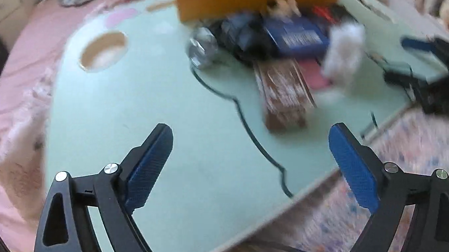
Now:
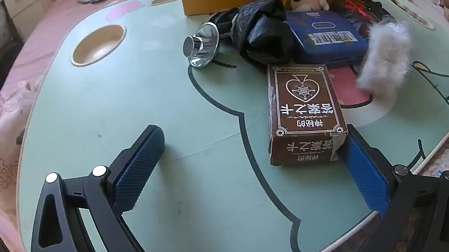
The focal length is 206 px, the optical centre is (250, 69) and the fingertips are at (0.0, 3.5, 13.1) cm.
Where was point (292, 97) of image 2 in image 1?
[276, 86]
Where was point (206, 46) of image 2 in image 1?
[206, 51]
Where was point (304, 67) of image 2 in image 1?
[281, 63]
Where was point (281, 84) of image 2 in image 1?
[267, 77]
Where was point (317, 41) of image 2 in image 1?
[289, 43]
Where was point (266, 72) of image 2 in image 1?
[252, 67]
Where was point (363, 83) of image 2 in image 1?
[326, 74]
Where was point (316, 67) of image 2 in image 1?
[290, 64]
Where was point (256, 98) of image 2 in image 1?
[247, 87]
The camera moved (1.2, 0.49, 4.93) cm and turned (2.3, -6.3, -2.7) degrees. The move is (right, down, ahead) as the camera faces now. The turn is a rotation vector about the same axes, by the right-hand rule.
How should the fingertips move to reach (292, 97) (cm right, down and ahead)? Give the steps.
In image 1: (276, 86)
Lens distortion: small
Without the rotation = (276, 86) rotated by (-2.3, 6.3, 2.7) degrees = (299, 97)
Disparity in x = 299 - 292 = 7 px, too small to triangulate
Estimated depth ~ 10.9 cm
Right of the camera = (x - centre x) * depth / focal length = (292 - 250) * 10.9 / 206 = 2.2 cm
Down from the camera = (y - centre y) * depth / focal length = (97 - 69) * 10.9 / 206 = 1.5 cm
From the fingertips = (right, down, depth) - fingertips = (2.2, 1.5, 10.9) - (0.0, 3.5, 13.1) = (2.2, -2.0, -2.2) cm
Is that point where the fingertips would close? no
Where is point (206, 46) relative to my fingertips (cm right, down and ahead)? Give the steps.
In image 1: (206, 51)
Lens distortion: small
Without the rotation = (206, 51) rotated by (-2.3, 6.3, 2.7) degrees = (230, 58)
Disparity in x = 230 - 206 = 24 px
Pixels from centre = 230 - 250 = -20 px
Depth = (focal length * move right - pixels from centre * move ahead) / disparity = (206 * 1.2 - (-20) * 4.93) / 24 = (247.2 - (-98.6)) / 24 = 345.8 / 24 = 14.4 cm
Right of the camera = (x - centre x) * depth / focal length = (206 - 250) * 14.4 / 206 = -3.1 cm
Down from the camera = (y - centre y) * depth / focal length = (46 - 69) * 14.4 / 206 = -1.6 cm
From the fingertips = (right, down, depth) - fingertips = (-3.1, -1.6, 14.4) - (0.0, 3.5, 13.1) = (-3.1, -5.1, 1.3) cm
Is that point where the fingertips would close? no
